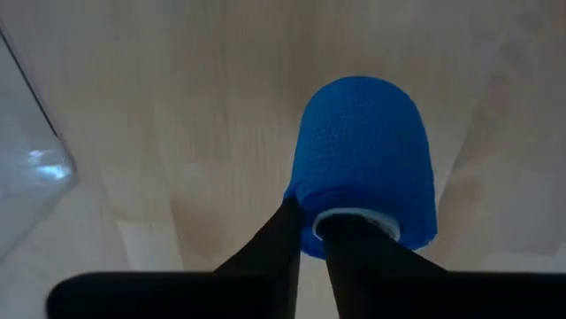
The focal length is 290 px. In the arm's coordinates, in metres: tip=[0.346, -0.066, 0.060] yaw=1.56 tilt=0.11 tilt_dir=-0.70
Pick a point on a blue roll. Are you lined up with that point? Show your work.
Blue roll: pixel (363, 168)
Spot straight below the gripper: (311, 212)
Error right in the picture: about 0.015 m
Error up in the picture: about 0.025 m
Picture right, in the arm's axes = (cos(yaw), sin(yaw)) = (cos(1.56), sin(1.56)) = (0.011, 1.000)
Picture up, in the arm's axes = (-sin(yaw), cos(yaw)) = (-1.000, 0.011)
Move = error right * picture right + error up * picture up = 0.015 * (0.011, 1.000) + 0.025 * (-1.000, 0.011) = (-0.025, 0.015) m
Goal = tip + move = (0.346, -0.066) + (-0.025, 0.015) = (0.321, -0.051) m
Length of the move = sqrt((-0.025)^2 + 0.015^2) = 0.029 m
Lined up (within 0.02 m)? 0.029 >= 0.02, so no
